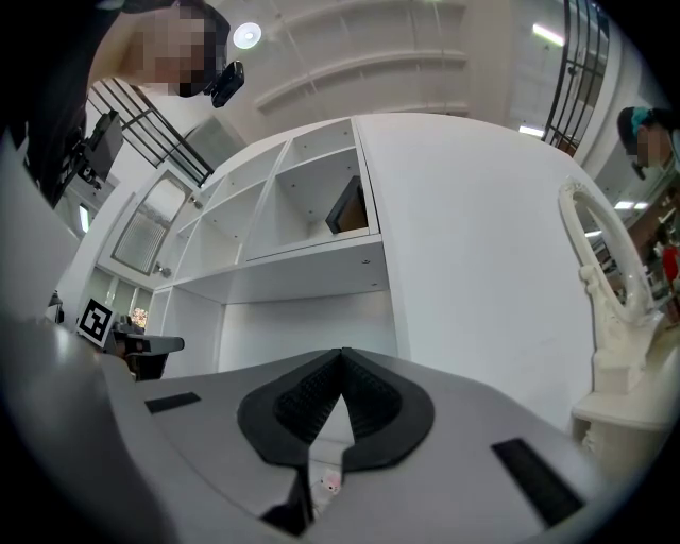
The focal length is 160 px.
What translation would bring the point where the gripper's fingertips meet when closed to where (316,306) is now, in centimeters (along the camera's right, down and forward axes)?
(-7.4, 6.0, 38.6)

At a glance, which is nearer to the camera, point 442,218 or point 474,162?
point 442,218

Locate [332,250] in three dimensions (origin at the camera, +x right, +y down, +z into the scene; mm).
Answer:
(-16, -32, 255)

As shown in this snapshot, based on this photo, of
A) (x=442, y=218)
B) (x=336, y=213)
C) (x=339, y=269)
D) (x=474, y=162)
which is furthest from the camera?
(x=474, y=162)

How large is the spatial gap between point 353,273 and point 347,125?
2.060ft

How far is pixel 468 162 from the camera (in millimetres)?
476

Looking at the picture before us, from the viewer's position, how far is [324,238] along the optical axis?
0.266 m

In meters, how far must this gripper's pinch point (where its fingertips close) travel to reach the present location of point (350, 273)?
0.236

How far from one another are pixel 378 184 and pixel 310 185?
0.924 ft

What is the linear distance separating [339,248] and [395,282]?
0.103m

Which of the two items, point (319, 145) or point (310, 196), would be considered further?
point (319, 145)

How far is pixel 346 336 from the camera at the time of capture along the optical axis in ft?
1.408

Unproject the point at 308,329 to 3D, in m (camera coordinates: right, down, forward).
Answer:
(-0.101, 0.182, 0.469)

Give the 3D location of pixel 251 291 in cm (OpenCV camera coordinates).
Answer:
(-27.4, 6.4, 44.7)

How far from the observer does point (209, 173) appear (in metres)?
2.110

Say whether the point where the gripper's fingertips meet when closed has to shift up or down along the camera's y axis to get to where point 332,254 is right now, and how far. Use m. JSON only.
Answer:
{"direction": "up", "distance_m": 0.080}

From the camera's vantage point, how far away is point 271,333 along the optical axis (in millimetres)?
506

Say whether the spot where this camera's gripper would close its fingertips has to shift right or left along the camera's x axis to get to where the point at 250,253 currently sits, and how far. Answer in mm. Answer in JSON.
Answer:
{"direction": "left", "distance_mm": 192}

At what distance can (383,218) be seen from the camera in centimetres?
24.5

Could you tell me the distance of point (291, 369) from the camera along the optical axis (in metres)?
0.076

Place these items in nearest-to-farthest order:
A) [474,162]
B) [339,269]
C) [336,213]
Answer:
[336,213] → [339,269] → [474,162]

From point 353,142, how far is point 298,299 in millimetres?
683

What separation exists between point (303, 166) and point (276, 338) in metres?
0.547

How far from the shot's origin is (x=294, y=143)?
22.98 inches

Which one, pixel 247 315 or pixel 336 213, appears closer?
pixel 336 213

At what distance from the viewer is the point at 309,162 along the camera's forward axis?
0.406 meters

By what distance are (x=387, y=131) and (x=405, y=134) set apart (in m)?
0.123
